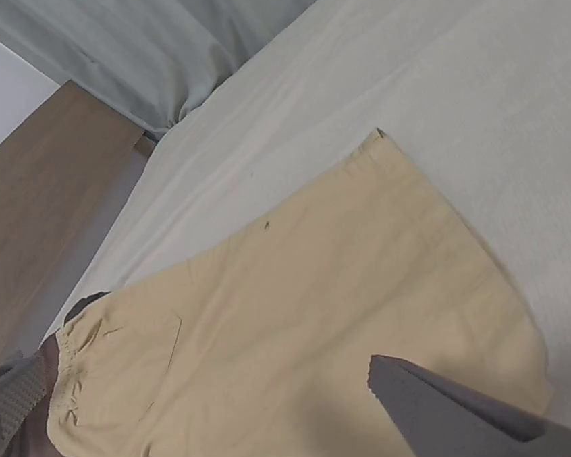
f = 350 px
From where this photo was taken, how far away is the spot at pixel [463, 77], in centimeters? 27.7
camera to the spot at pixel [169, 96] distance pls
In centimeters, please. 121.7
Give the range difference of the spot at pixel [164, 370] relative to the spot at pixel [418, 213]. In centimeters, please. 5.7
Depth estimate for the spot at pixel [250, 398], please. In centimeters, please. 21.7
Would you say the spot at pixel [305, 156] sits under 23 centimetres away from the camera? (yes/no) No
How far away does the spot at pixel [188, 79] sit from the point where this was shot, in centimeters? 116.8
Give the 3D distance separating the spot at pixel [169, 96] and the spot at pixel [418, 213]. In centimeters, please. 121.5
